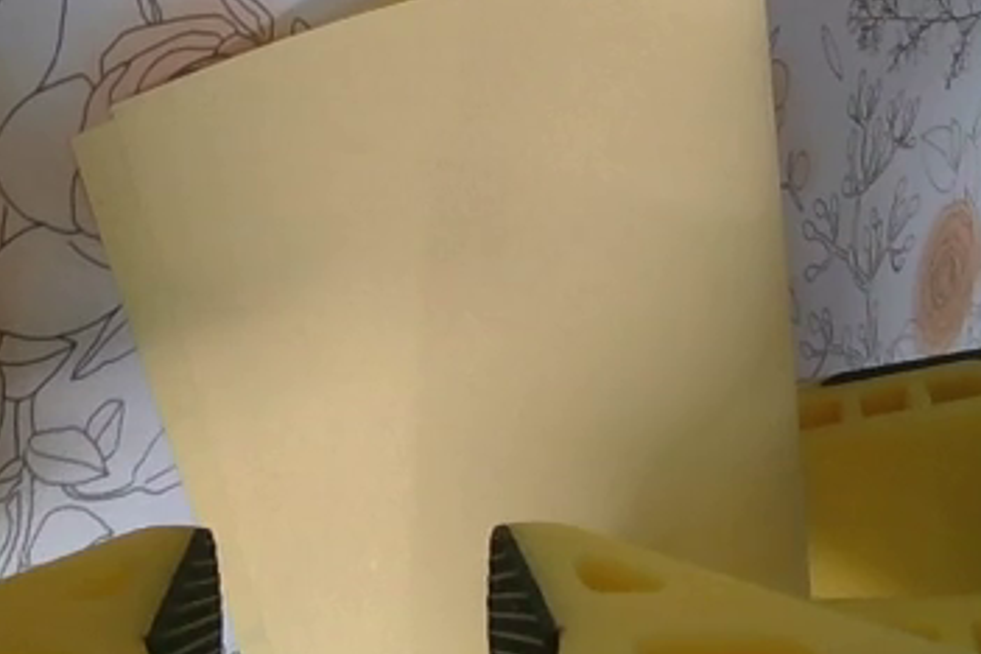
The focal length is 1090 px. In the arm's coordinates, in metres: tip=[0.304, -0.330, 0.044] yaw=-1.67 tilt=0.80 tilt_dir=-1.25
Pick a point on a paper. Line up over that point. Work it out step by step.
Paper: at (465, 339)
Where the gripper would land: (172, 473)
Offset right in the image ~ 0.035 m
Offset up in the image ~ 0.008 m
Image right, in the arm's axes = (cos(yaw), sin(yaw)) = (cos(-1.67), sin(-1.67)) = (-0.099, -0.995)
Image up, in the arm's axes = (-sin(yaw), cos(yaw)) = (0.995, -0.099)
Move = offset right * image right + offset up * image up = 0.035 * (-0.099, -0.995) + 0.008 * (0.995, -0.099) = (0.004, -0.036) m
Target = tip + move = (0.304, -0.330) + (0.004, -0.036) = (0.308, -0.366) m
Distance to move = sqrt(0.004**2 + (-0.036)**2) = 0.036 m
Lined up before the move (within 0.02 m)? 0.036 >= 0.02, so no
